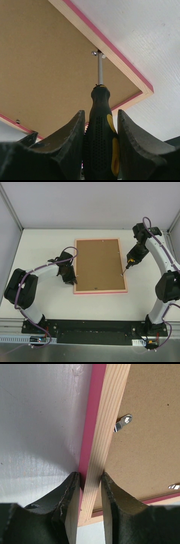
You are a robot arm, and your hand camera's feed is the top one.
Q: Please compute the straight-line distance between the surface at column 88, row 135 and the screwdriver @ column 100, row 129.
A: 1.0 cm.
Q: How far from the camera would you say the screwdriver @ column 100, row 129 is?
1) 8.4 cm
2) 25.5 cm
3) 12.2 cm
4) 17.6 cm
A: 3) 12.2 cm
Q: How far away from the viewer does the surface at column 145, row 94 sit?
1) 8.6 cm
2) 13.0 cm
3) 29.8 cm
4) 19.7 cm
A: 3) 29.8 cm
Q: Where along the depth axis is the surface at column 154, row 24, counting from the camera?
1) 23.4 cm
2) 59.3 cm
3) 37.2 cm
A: 1) 23.4 cm
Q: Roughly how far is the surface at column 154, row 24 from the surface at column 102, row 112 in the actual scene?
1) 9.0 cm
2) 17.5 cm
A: 2) 17.5 cm
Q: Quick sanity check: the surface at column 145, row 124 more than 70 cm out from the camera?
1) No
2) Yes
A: 1) No
